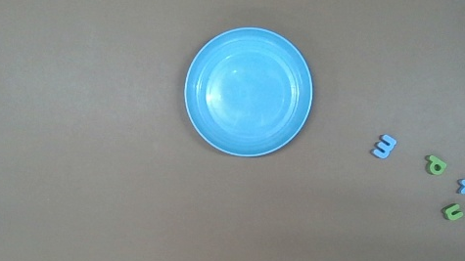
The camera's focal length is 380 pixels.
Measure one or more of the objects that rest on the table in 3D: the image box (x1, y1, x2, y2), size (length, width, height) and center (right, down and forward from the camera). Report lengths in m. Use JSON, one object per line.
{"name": "blue plate", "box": [185, 27, 312, 156], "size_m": [0.195, 0.193, 0.021], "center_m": [0.025, -0.058, 0.619]}

